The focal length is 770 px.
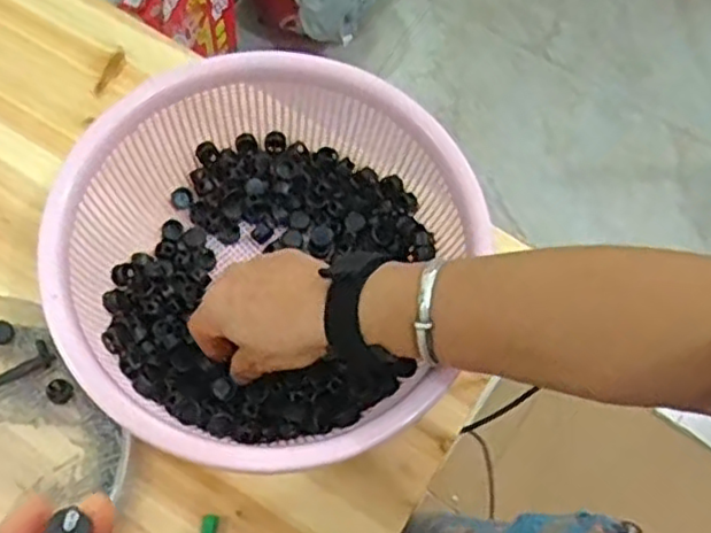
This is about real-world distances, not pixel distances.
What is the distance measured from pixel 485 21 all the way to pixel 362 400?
4.259 ft

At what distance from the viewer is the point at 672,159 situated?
1.665 meters

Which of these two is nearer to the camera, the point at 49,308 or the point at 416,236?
the point at 49,308

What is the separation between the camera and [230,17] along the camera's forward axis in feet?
4.687

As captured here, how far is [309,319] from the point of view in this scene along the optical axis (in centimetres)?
42.3

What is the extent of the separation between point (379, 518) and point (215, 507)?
112mm

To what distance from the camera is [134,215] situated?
0.570 m

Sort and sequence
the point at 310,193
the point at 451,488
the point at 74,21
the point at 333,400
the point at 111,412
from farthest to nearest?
1. the point at 451,488
2. the point at 74,21
3. the point at 310,193
4. the point at 333,400
5. the point at 111,412

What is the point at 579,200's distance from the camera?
1539 mm

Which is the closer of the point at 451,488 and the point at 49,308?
the point at 49,308

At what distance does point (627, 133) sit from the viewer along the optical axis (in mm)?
1642

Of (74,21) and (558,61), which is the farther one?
(558,61)

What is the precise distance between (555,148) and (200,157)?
114.0 cm

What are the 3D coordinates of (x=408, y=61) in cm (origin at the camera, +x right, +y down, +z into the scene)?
(11.1, -43.1, 162.3)

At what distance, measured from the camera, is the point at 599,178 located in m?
1.595

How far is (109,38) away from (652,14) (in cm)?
137.9

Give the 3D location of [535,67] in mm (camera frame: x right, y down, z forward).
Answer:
(376, -416, 1623)

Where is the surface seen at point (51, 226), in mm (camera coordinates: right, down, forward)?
(-189, -25, 471)

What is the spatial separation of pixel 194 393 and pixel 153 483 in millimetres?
70

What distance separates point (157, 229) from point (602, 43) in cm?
135.7

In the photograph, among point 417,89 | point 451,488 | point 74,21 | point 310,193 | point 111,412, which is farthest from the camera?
point 417,89

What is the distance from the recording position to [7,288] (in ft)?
1.830

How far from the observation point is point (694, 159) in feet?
5.533
